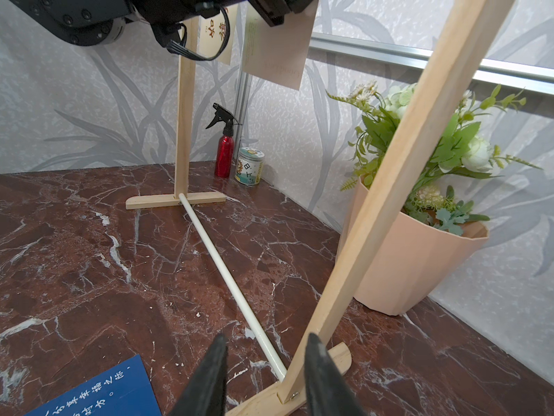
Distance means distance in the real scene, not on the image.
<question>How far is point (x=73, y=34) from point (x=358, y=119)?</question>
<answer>557 millimeters</answer>
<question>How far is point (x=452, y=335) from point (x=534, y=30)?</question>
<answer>481 millimeters</answer>
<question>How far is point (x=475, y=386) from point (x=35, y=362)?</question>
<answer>573 millimeters</answer>
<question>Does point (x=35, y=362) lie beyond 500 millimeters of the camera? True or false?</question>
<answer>false</answer>
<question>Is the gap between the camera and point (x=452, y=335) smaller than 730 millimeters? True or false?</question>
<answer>true</answer>
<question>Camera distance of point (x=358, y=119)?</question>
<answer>591 millimeters</answer>
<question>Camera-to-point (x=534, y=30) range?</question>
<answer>391 millimeters</answer>
